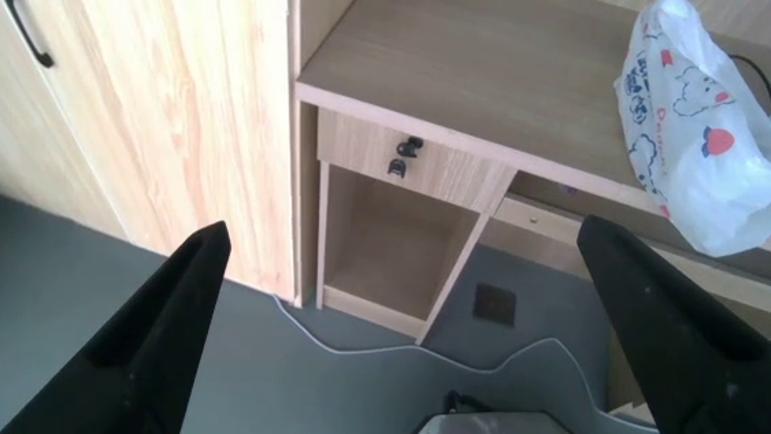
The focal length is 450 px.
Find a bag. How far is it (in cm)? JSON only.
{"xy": [711, 158], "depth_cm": 42.6}
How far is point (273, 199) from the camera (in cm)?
76.2
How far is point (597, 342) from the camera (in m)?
1.146
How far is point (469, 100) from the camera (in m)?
0.579
